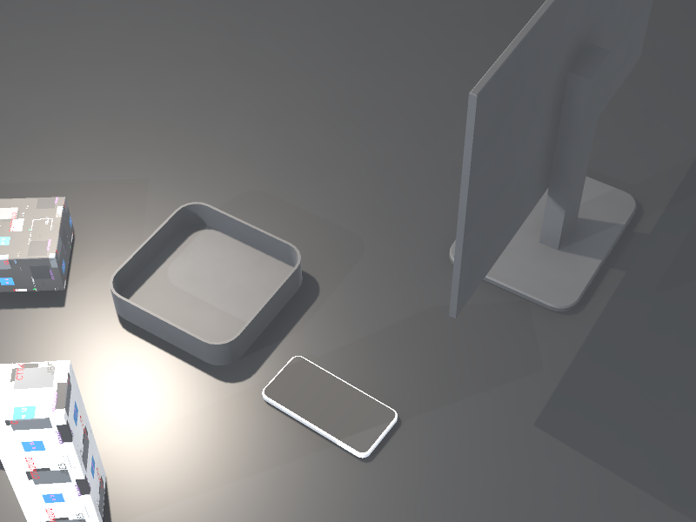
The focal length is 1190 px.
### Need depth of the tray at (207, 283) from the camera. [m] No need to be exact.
The depth of the tray at (207, 283) is 1.4 m.

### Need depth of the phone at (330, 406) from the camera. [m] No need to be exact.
The depth of the phone at (330, 406) is 1.3 m.

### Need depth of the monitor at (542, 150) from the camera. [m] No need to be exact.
The depth of the monitor at (542, 150) is 1.3 m.

